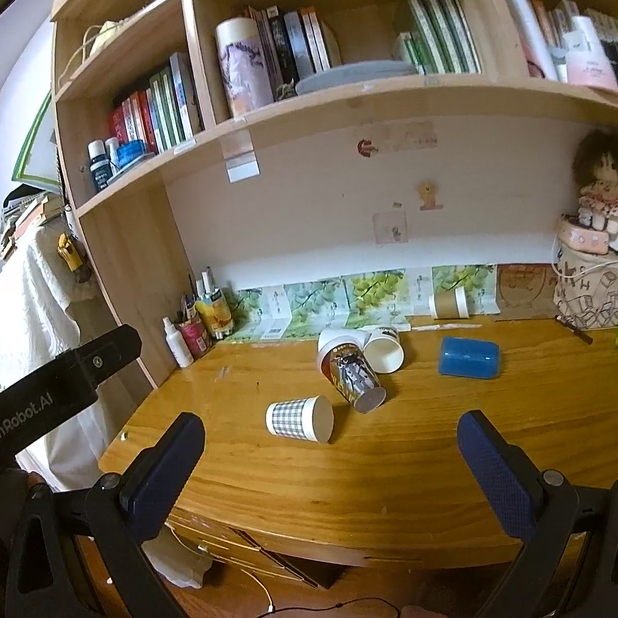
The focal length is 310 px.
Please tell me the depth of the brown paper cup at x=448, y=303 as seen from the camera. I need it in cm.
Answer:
61.1 centimetres
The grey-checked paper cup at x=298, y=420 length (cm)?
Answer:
10.2 centimetres
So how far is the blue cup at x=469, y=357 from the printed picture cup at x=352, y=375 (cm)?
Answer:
19.2 centimetres
